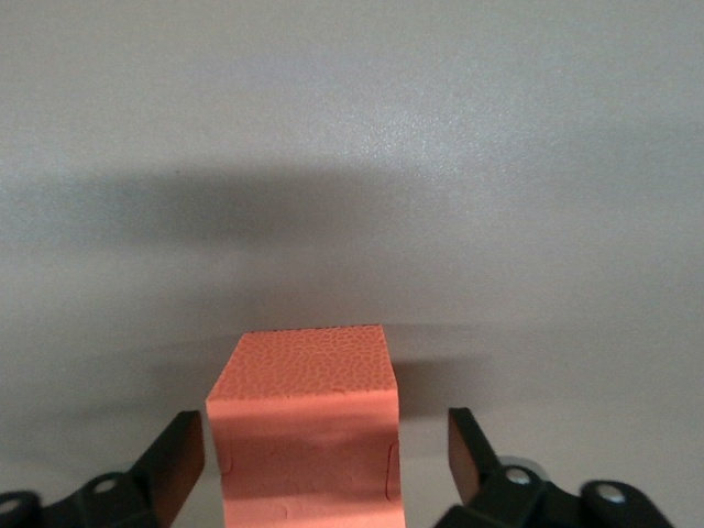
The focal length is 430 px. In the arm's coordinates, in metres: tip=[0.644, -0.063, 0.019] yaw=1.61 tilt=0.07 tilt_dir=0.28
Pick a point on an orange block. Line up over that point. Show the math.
Orange block: pixel (305, 424)
Spot straight below the gripper: (326, 420)
Gap right in the image: about -0.004 m
Gap up in the image: about 0.018 m
Image right, in the arm's axes = (cos(yaw), sin(yaw)) = (cos(1.61), sin(1.61)) = (-0.039, 0.999)
Image up, in the arm's axes = (-sin(yaw), cos(yaw)) = (-0.999, -0.039)
Move = gap right * image right + gap up * image up = -0.004 * (-0.039, 0.999) + 0.018 * (-0.999, -0.039) = (-0.018, -0.005) m
Goal = tip + move = (0.644, -0.063) + (-0.018, -0.005) = (0.626, -0.068) m
Distance to move = sqrt((-0.018)^2 + (-0.005)^2) = 0.019 m
Already lined up (within 0.02 m)? 0.019 < 0.02, so yes
